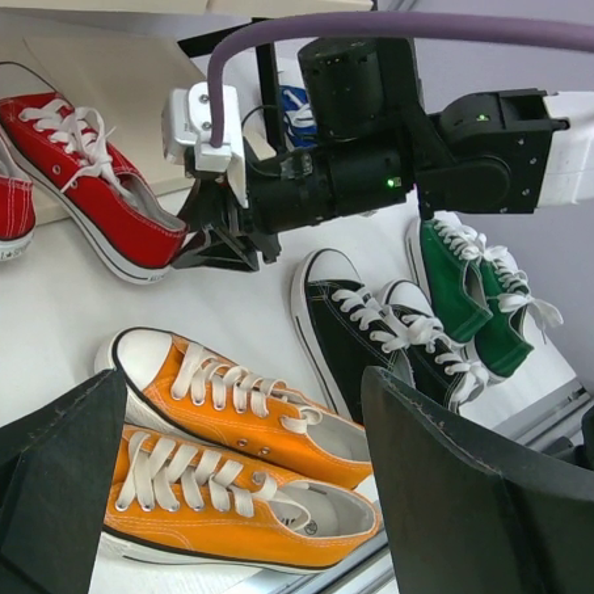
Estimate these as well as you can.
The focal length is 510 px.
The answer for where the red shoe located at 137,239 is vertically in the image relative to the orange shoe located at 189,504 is up.
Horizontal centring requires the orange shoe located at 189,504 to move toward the right.
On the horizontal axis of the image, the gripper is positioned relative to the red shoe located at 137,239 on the right.
